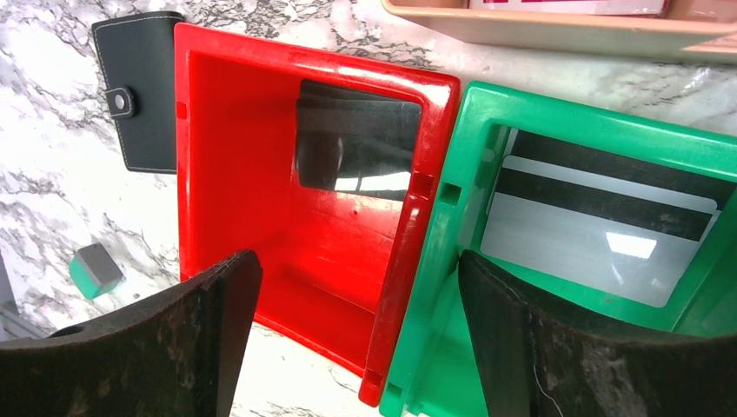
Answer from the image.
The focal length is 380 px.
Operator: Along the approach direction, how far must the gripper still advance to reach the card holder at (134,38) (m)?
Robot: 0.164
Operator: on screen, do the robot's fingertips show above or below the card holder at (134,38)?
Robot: Below.
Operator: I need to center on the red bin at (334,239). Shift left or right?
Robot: left
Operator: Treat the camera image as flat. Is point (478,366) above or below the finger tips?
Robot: Below.
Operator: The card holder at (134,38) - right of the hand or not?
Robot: No.
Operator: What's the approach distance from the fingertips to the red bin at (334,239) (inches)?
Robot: 2.4
